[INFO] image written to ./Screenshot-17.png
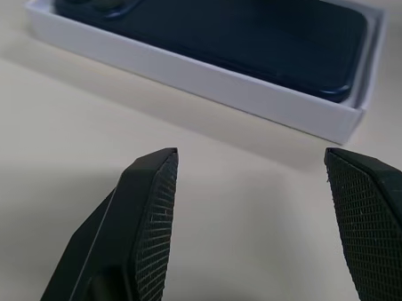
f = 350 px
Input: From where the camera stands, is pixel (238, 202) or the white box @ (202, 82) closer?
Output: Pixel (238, 202).
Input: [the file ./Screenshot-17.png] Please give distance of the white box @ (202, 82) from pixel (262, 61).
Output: ~2.7cm.
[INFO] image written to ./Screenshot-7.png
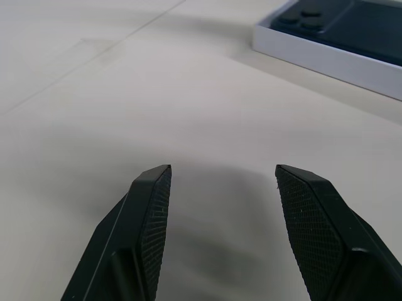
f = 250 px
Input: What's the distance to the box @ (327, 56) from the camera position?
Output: ~15.8cm.
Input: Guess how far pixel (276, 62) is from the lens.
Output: ~17.7cm.
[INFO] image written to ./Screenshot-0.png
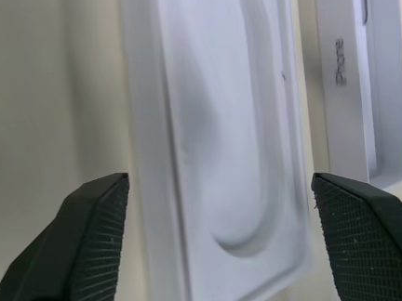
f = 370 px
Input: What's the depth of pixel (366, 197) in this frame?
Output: ~7.8cm.
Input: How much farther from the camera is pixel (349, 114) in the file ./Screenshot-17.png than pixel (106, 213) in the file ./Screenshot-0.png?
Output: 5.2cm.
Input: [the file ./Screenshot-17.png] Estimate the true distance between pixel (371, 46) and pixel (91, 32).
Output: ~13.6cm.
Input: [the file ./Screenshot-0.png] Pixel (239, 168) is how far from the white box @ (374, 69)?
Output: ~20.2cm.
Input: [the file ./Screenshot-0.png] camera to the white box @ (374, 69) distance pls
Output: ~30.3cm.
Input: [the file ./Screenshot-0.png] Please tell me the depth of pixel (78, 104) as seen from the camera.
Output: ~11.4cm.
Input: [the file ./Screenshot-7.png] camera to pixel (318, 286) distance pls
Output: ~6.5cm.
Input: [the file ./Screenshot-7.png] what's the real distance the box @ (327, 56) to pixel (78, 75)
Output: ~17.5cm.
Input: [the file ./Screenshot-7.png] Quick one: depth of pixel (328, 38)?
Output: ~15.9cm.
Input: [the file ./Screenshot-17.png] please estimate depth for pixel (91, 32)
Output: ~15.6cm.
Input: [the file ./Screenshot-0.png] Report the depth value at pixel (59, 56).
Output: ~11.0cm.
